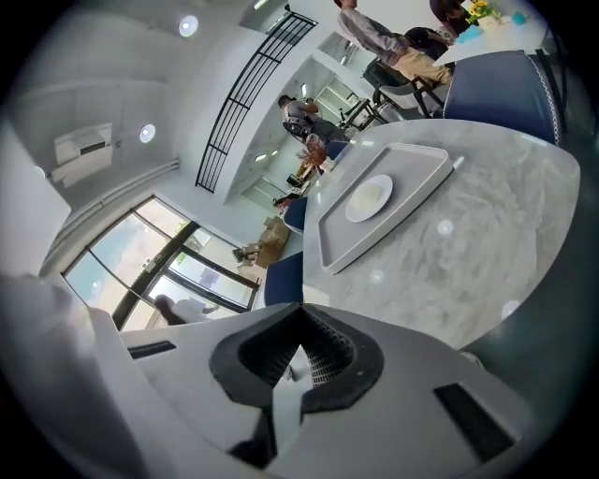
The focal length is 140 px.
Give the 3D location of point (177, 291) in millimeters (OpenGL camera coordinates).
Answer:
(-2889, -1290, -2532)

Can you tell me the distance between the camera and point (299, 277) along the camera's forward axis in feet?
1.843

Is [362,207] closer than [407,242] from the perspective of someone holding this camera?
No

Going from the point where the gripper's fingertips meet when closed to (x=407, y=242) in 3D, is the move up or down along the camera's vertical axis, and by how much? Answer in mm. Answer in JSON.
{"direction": "up", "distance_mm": 41}

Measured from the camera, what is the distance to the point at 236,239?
4.003 meters

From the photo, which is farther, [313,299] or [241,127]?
[241,127]

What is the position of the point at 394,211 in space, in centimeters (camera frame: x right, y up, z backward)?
(17.5, 4.6, -23.9)

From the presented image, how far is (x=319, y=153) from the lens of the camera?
0.806 meters

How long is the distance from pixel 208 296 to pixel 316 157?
3737mm

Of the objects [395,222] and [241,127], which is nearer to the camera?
[395,222]

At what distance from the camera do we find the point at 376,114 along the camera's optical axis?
1894 millimetres

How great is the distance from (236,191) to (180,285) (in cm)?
367.0

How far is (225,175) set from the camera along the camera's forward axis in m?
3.980

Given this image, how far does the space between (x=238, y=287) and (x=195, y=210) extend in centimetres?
260.7

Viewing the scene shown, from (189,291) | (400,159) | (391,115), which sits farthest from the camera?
(189,291)

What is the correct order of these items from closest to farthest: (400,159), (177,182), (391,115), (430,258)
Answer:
1. (430,258)
2. (400,159)
3. (391,115)
4. (177,182)

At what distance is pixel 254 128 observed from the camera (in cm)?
317.4

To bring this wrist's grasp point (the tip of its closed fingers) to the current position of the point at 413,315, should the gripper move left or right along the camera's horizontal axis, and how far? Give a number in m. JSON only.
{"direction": "right", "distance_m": 0.163}

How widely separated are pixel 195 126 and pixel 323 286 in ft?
17.110

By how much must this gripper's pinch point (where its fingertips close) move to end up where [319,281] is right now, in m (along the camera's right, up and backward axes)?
(0.058, -0.078, -0.289)

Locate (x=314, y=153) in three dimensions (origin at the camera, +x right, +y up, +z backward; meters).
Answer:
(0.076, 0.516, -0.815)

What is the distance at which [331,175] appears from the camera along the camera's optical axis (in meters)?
0.842

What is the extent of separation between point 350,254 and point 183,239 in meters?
4.436

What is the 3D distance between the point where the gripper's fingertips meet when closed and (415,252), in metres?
0.218

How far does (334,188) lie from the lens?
2.230 feet

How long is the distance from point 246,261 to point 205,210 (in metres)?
2.101

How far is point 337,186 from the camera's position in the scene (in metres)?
0.658
